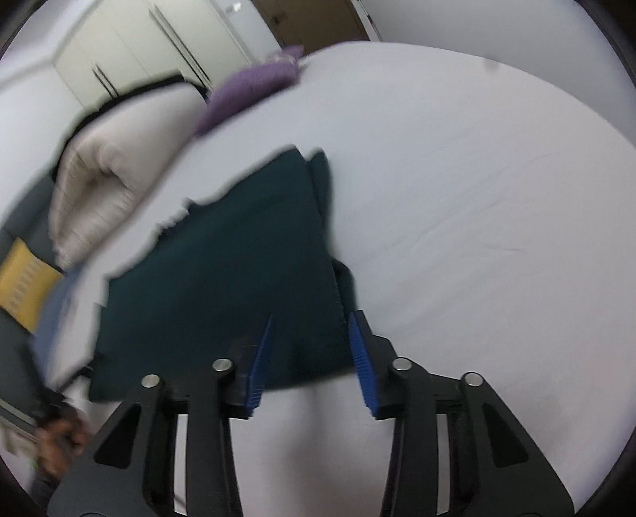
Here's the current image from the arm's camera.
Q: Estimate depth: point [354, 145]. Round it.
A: 23 cm.
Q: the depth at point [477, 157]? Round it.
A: 15 cm.
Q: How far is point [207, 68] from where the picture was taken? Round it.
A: 142 cm.
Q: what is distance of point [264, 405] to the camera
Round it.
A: 13 cm.
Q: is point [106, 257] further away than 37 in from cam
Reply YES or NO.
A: NO.
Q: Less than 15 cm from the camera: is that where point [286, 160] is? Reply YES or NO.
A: NO.
